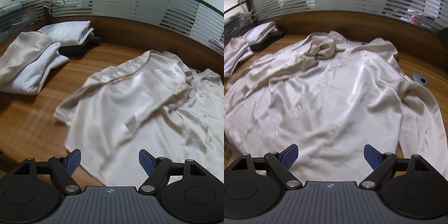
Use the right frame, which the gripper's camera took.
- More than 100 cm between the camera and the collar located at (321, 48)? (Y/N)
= N
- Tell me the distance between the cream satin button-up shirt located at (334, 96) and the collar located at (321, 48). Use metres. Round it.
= 0.22
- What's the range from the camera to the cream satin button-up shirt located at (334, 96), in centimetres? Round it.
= 32
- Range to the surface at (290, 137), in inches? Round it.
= 10
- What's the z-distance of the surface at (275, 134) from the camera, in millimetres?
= 272
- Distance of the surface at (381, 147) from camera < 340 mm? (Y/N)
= Y
